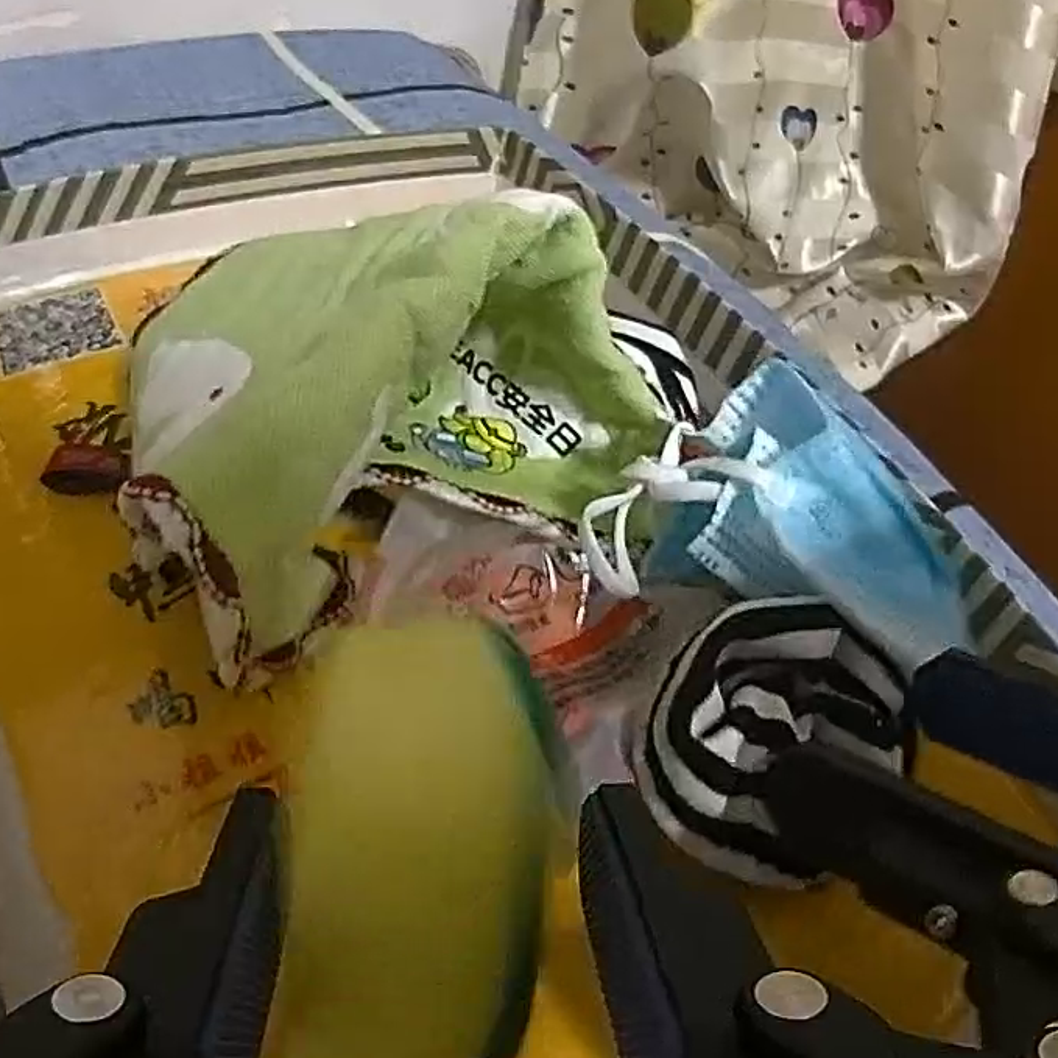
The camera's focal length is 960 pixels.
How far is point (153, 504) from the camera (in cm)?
13.8
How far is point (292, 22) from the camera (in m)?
0.553
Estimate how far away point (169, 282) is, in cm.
29.0
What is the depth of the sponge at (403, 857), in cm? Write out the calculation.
True size ≈ 2.8 cm
Edge pixels: (282, 854), (546, 862)
Size in the image = √((546 - 282)² + (862 - 854)²) = 264 px
Distance = focal length · true size / size in the image = 960 · 2.8 / 264 = 10.2 cm
